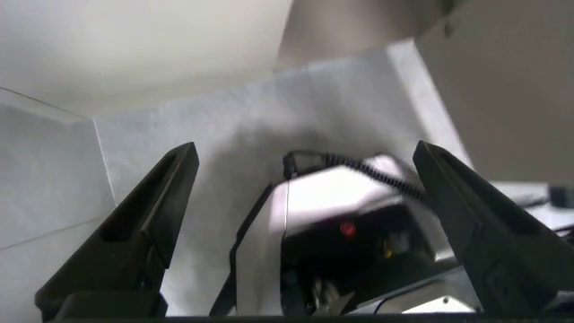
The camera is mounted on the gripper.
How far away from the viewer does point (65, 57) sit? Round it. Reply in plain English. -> Depth: 34 centimetres.
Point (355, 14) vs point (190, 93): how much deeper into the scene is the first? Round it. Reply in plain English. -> Something like 12 centimetres.
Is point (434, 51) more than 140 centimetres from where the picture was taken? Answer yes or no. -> no
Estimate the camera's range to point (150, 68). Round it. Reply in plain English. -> The depth is 44 centimetres.
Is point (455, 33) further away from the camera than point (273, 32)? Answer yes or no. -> yes
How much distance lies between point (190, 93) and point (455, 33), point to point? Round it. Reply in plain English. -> That's roughly 57 centimetres.
